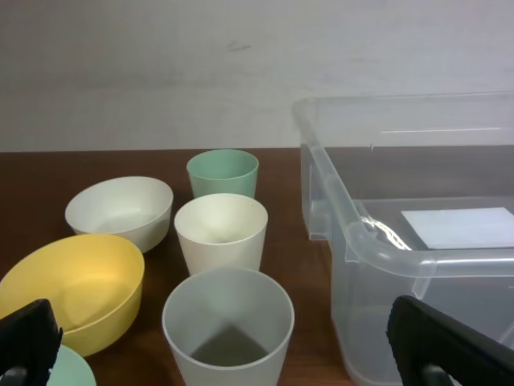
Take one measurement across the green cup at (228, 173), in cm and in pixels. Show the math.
Physical size ≈ 7.6 cm
Edges: (189, 173), (257, 173)
Size in the image = 257 - 189 = 68 px
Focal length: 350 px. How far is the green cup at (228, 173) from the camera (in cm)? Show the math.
Distance from the camera = focal length × physical size / size in the image = 350 × 7.6 / 68 = 39.1 cm
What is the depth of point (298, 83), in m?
0.572
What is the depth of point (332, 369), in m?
0.262
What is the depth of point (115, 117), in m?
0.624
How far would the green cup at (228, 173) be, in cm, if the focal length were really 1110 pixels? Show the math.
Distance from the camera = focal length × physical size / size in the image = 1110 × 7.6 / 68 = 124.1 cm
